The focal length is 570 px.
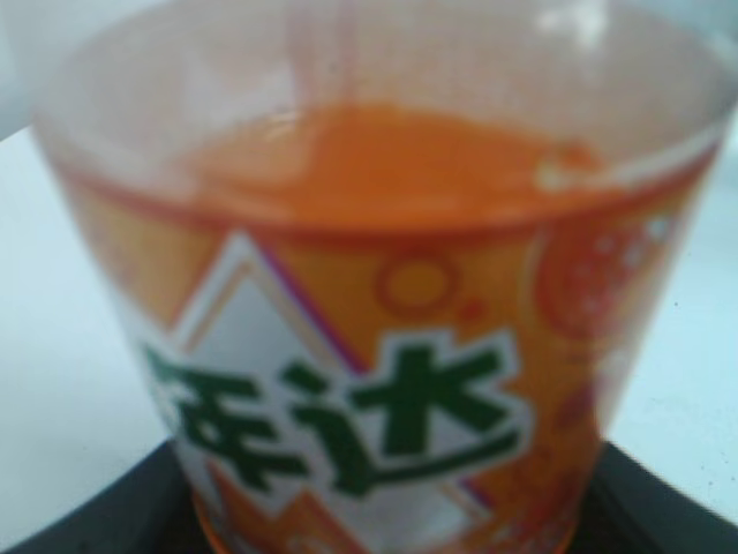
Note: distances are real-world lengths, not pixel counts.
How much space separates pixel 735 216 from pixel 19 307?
36.8cm

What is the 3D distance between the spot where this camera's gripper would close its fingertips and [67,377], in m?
0.167

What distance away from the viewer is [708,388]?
0.226 meters

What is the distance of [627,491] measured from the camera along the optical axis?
8.0cm

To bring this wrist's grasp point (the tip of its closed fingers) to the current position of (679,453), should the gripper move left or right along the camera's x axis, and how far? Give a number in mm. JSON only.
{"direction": "right", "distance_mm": 108}

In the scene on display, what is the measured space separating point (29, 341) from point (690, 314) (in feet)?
0.955

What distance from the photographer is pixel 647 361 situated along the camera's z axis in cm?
23.6

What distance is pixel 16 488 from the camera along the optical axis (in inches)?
7.65

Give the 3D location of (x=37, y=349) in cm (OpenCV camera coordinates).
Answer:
(-14.1, 3.9, 24.3)

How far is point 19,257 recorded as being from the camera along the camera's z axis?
291 mm

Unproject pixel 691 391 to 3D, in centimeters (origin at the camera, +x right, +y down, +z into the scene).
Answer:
(12.6, 5.2, 22.4)

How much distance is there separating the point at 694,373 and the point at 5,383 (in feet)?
0.910

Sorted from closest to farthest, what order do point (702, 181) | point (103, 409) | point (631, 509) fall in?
1. point (631, 509)
2. point (103, 409)
3. point (702, 181)

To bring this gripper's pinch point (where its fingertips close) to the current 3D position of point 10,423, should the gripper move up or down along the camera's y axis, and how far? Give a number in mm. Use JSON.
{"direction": "down", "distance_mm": 26}

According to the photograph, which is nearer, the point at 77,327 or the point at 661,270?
the point at 77,327

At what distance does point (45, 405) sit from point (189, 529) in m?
0.175

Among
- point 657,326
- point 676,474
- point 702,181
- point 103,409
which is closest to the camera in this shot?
point 676,474

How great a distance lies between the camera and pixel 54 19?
42.1 centimetres

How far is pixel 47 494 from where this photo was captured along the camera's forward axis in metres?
0.193

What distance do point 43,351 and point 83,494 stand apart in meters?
0.076

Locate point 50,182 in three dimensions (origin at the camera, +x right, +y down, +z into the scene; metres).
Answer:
(-0.193, -0.046, 0.347)

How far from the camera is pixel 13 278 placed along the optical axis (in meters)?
0.279

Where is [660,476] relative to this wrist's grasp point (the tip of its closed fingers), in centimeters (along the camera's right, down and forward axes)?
(9.8, 4.0, 7.7)

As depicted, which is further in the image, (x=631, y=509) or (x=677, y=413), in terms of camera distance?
(x=677, y=413)

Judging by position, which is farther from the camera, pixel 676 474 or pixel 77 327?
pixel 77 327

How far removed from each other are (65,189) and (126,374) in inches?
6.04

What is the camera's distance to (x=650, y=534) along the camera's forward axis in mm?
69
